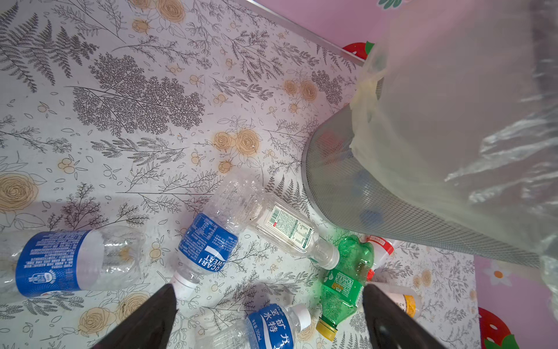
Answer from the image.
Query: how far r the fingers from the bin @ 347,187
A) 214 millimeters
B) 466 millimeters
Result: A
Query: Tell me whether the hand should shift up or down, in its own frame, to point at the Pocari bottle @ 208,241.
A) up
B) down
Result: B
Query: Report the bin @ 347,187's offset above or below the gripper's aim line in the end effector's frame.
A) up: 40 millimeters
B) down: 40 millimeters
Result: B
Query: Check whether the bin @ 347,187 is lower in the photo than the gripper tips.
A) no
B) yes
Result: A
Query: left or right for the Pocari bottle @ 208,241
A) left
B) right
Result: A
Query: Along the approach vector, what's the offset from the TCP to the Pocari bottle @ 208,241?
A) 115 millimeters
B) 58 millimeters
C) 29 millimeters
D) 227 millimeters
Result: A
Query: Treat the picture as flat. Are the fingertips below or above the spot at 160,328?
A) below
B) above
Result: B
